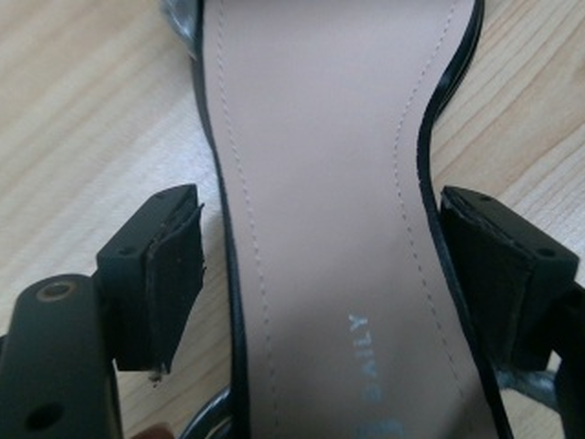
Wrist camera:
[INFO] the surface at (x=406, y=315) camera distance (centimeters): 8
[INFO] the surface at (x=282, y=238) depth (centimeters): 9
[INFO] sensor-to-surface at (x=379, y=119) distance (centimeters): 10
